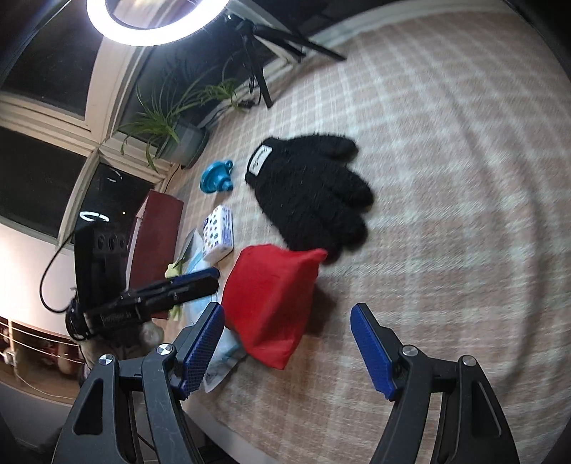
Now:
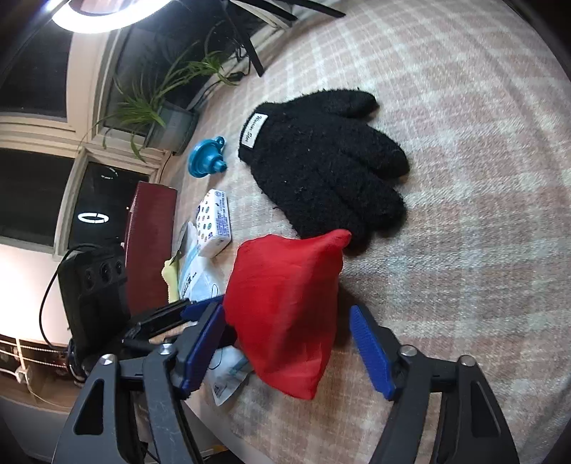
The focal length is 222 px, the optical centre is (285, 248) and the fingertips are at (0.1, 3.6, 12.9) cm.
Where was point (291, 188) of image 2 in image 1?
[285, 211]
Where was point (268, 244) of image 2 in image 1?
[266, 251]
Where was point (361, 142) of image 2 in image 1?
[338, 180]
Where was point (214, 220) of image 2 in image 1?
[220, 231]
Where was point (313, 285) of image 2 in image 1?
[296, 286]
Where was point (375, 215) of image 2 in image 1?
[344, 234]
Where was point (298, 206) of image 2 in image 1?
[289, 225]
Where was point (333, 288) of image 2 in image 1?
[310, 288]
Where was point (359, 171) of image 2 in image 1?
[335, 201]
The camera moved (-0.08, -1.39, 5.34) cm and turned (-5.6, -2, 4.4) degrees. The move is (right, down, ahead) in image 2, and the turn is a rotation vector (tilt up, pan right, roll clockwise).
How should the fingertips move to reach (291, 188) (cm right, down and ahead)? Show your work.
Match in image 1: (285, 211)
Lens distortion: small
Corrected for the turn = (285, 211) rotated by (5.6, 2, -4.4) degrees = (289, 188)
Parallax in x = 289 - 291 = -2 px, too small to triangulate
Depth ≈ 17.5 cm
Right of the camera = (x - centre x) · depth / focal length = (291 - 285) · 17.5 / 222 = 0.5 cm
Down from the camera = (y - centre y) · depth / focal length = (188 - 248) · 17.5 / 222 = -4.7 cm
Offset = (right, down, depth) - fingertips = (0.5, -4.7, 17.5) - (0.1, 3.6, 12.9) = (0.4, -8.3, 4.6) cm
Between the fingers? no
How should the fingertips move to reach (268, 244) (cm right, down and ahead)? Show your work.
Match in image 1: (266, 251)
Lens distortion: small
Corrected for the turn = (266, 251) rotated by (5.6, 2, -4.4) degrees = (273, 230)
Parallax in y = 230 - 244 = -14 px
Pixels from centre = 230 - 248 = -18 px
Depth = (focal length · move down - pixels from centre · move ahead) / parallax = (222 · (-1.39) - (-18) · 5.34) / (-14) = (-308.58 - (-96.12)) / (-14) = -212.46 / (-14) = 15.2 cm
Right of the camera = (x - centre x) · depth / focal length = (268 - 285) · 15.2 / 222 = -1.2 cm
Down from the camera = (y - centre y) · depth / focal length = (244 - 248) · 15.2 / 222 = -0.3 cm
Offset = (right, down, depth) - fingertips = (-1.2, -0.3, 15.2) - (0.1, 3.6, 12.9) = (-1.3, -3.9, 2.3) cm
Between the fingers? no
